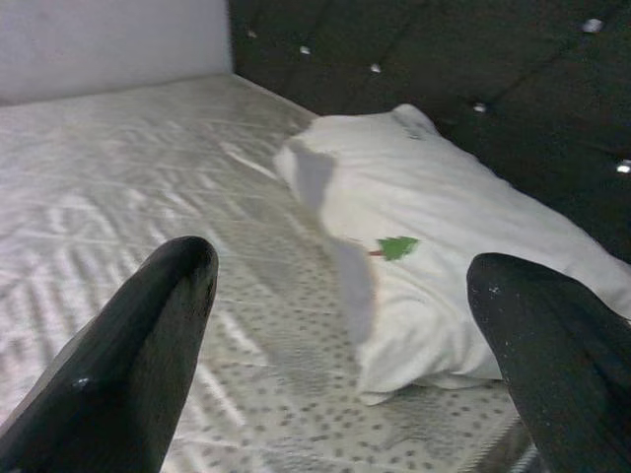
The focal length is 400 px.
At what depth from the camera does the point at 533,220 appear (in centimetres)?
51.2

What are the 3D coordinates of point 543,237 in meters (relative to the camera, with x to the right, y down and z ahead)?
(0.272, 0.002, 0.484)

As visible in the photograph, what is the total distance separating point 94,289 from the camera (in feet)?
1.888

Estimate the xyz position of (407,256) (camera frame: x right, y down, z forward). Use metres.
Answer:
(0.105, 0.024, 0.473)

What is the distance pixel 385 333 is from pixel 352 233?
0.493 feet

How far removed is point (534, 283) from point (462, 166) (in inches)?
21.70

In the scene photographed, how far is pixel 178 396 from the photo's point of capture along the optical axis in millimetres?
82

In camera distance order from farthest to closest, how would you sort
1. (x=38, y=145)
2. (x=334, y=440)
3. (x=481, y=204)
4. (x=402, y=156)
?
(x=38, y=145) → (x=402, y=156) → (x=481, y=204) → (x=334, y=440)

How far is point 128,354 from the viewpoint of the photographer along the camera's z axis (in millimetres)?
62

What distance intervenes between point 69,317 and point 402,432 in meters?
0.445

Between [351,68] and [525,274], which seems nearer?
[525,274]

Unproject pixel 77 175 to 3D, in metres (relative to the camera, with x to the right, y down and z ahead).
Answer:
(-0.496, -0.126, 0.828)

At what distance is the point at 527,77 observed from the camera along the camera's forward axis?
2.319 ft

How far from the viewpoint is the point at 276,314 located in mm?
558

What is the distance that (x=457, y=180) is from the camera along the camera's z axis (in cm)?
55.4

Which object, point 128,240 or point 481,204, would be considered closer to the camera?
point 481,204

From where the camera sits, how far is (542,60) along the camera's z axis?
2.231 feet

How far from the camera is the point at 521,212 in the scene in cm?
52.0

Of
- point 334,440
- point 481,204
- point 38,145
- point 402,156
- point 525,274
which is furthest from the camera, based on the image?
point 38,145

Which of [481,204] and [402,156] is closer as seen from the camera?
[481,204]

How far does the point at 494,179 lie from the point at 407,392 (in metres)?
0.325

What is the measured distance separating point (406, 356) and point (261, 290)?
249 mm

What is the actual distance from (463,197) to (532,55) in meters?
0.356
